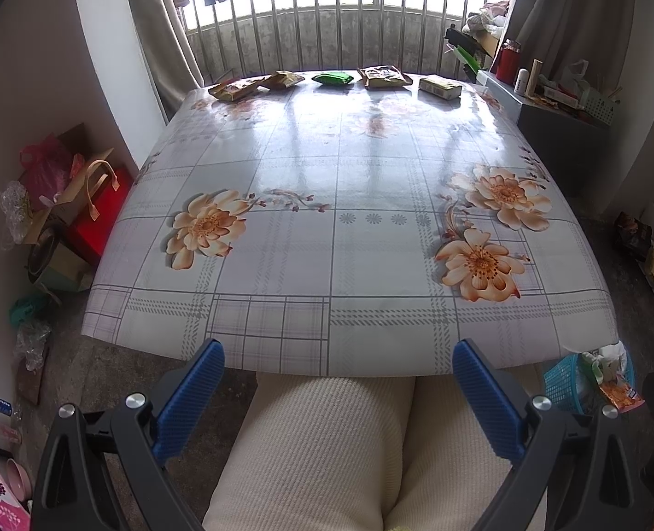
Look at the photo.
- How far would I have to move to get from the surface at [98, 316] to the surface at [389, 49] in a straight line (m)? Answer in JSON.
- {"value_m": 2.238}
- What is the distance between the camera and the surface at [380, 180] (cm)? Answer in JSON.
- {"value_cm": 29.9}
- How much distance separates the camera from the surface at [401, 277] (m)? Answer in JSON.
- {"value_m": 0.226}
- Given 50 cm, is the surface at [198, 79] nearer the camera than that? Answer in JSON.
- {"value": false}
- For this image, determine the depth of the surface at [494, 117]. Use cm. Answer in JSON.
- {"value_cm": 40.3}
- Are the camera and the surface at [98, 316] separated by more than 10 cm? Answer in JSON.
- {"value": true}
